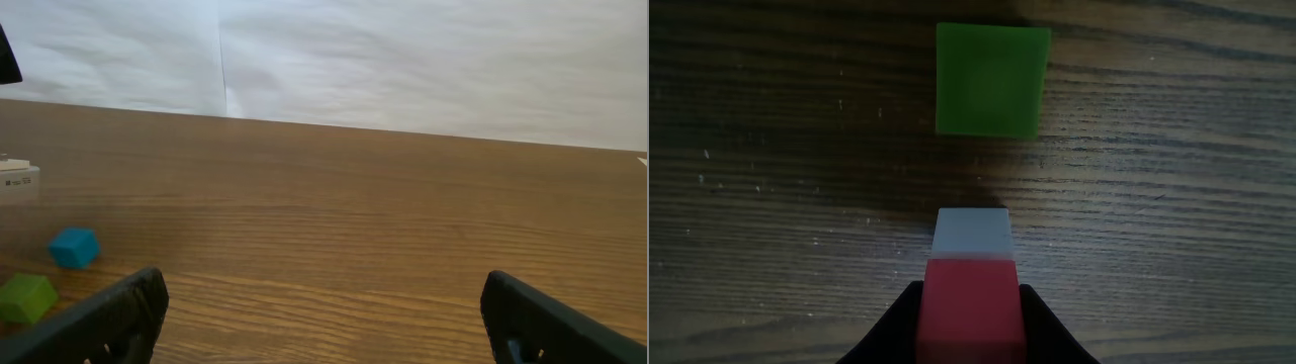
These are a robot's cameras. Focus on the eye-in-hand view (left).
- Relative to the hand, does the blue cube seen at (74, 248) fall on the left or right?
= left
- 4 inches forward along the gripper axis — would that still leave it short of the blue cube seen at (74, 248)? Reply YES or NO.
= YES.
